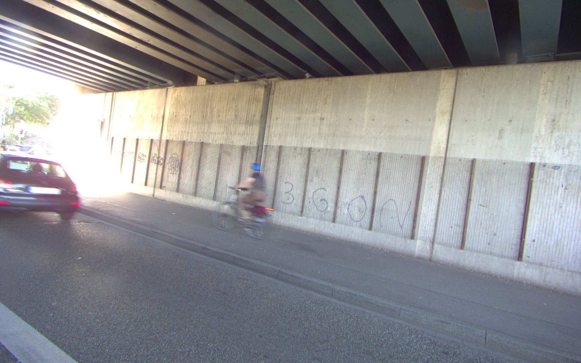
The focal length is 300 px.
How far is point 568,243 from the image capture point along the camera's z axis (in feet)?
19.4

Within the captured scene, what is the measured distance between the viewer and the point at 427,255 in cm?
719

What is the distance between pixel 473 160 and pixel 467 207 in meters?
1.03

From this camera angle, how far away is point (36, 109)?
5502 cm

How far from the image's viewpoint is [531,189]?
619cm

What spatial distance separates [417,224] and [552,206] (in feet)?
8.45

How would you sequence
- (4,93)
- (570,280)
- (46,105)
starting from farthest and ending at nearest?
1. (46,105)
2. (4,93)
3. (570,280)

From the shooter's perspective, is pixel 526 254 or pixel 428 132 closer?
pixel 526 254

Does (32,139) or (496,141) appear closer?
(496,141)

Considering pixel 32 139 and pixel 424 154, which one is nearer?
pixel 424 154

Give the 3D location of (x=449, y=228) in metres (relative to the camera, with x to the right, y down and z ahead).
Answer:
(3.69, 0.87, 6.96)

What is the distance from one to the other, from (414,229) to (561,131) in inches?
136

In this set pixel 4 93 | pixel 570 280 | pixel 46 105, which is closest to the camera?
pixel 570 280

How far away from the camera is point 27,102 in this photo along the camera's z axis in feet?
175

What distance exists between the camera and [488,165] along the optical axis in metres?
6.62

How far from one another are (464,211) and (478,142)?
155 cm

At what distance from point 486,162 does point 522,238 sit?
5.52 feet

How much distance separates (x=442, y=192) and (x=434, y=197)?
0.21 m

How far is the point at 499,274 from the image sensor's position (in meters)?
6.44

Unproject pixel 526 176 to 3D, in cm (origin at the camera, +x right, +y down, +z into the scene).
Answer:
(494, -26, 627)

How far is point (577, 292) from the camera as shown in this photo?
5.76m

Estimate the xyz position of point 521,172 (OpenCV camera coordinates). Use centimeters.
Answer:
(486, -34, 632)

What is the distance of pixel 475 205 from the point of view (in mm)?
6724
